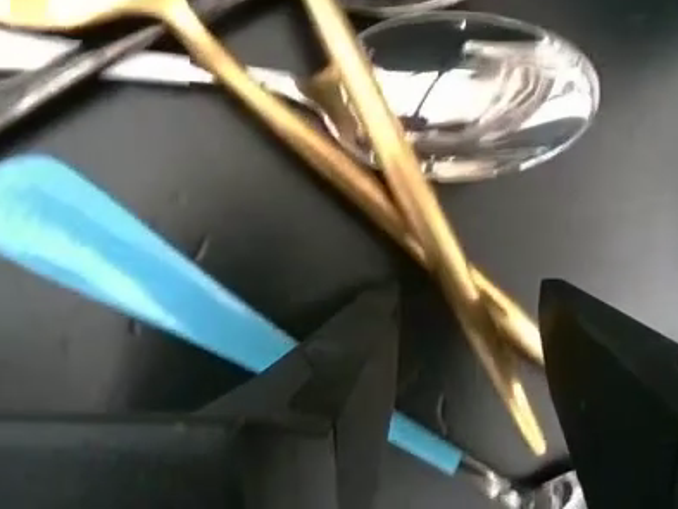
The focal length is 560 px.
- Required end-effector translation to the polished silver metal spoon near (489, 85) in millimeters? Positive means left and up and forward.
= -3, 41, 8
- Is the light-blue handle near (49, 221) positioned less than 200 millimeters from the arm's fingertips? Return a boolean.
= True
